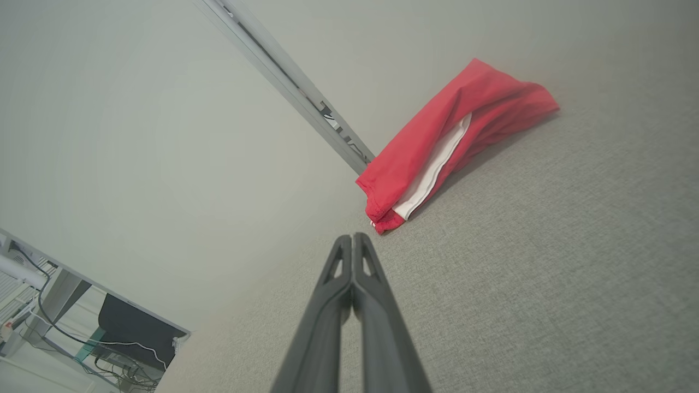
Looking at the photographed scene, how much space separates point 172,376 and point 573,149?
2.429 feet

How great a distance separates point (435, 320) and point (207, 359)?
0.454 meters

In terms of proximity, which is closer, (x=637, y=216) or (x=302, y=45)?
(x=637, y=216)

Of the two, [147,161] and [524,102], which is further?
[147,161]

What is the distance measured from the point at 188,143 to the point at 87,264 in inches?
24.02

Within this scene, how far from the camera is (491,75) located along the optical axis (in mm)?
261

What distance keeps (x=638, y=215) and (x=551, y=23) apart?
2.147 ft

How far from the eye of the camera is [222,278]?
943 millimetres

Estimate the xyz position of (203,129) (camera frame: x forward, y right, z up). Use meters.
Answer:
(0.689, -0.377, 0.226)

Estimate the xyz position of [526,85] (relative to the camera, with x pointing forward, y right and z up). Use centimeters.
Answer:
(25.6, 17.2, 12.8)

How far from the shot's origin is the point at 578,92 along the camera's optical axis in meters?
0.248

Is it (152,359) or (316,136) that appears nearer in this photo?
(316,136)

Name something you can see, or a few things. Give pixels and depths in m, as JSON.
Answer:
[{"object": "garment", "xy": [448, 142], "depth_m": 0.288}, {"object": "desk", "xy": [451, 305], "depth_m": 0.200}]

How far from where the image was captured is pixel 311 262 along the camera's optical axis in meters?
0.426

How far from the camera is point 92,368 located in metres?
1.275

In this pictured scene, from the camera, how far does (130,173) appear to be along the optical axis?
74.1 cm

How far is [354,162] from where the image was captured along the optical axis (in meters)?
0.736

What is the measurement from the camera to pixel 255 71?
2.054 ft
